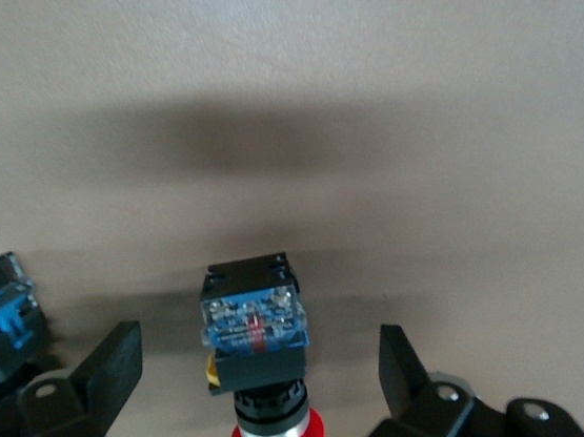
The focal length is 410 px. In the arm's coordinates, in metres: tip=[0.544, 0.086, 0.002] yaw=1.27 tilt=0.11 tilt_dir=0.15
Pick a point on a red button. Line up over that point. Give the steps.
Red button: at (257, 337)
Going straight down, the gripper lands at: (264, 334)
Offset right in the image ≈ -0.002 m
Offset up in the image ≈ 0.013 m
Image right, in the arm's axes = (cos(yaw), sin(yaw)) = (cos(1.27), sin(1.27)) = (0.296, 0.955)
Image up, in the arm's axes = (-sin(yaw), cos(yaw)) = (-0.955, 0.296)
Move = offset right × image right + offset up × image up = -0.002 × (0.296, 0.955) + 0.013 × (-0.955, 0.296) = (-0.013, 0.002) m
Goal = tip + move = (0.544, 0.086) + (-0.013, 0.002) = (0.531, 0.088) m
Length of the move = √((-0.013)² + 0.002²) = 0.013 m
Lined up to begin with (within 0.02 m)? 0.013 < 0.02, so yes
